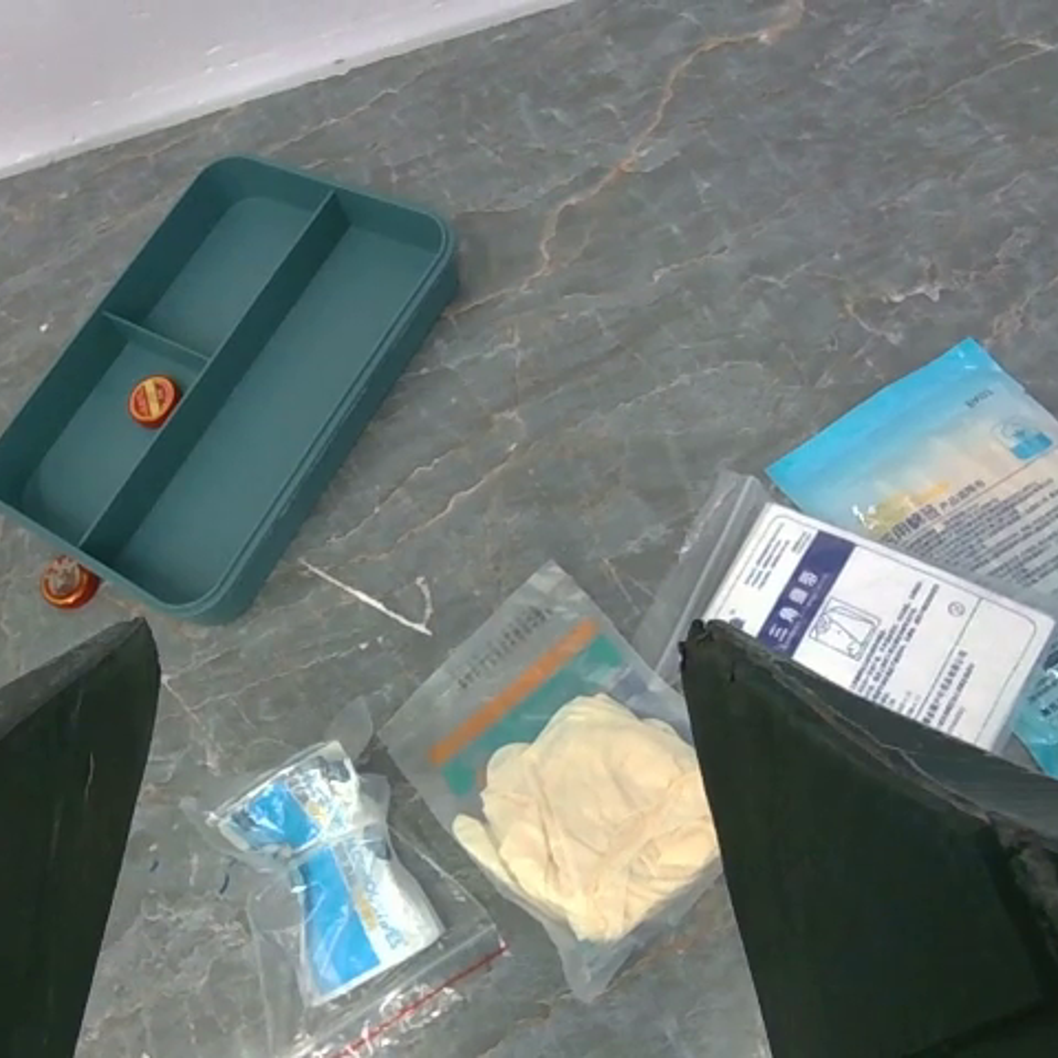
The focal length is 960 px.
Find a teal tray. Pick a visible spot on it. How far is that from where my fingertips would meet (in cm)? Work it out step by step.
Where the fingertips would meet: pixel (417, 639), depth ~ 15.0 cm
Teal tray: pixel (285, 287), depth ~ 45.3 cm
Ahead = object depth - fingertip depth = 45.3 - 15.0 = 30.3 cm
Right of the fingertips ~ -6.6 cm
Down from the fingertips ~ -13.3 cm
Distance = sqrt(ahead**2 + right**2 + down**2) = sqrt(30.3**2 + (-6.6)**2 + (-13.3)**2) = 33.7 cm
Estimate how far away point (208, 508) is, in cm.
43.0
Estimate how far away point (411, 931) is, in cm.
32.7
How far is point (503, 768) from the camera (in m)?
0.35
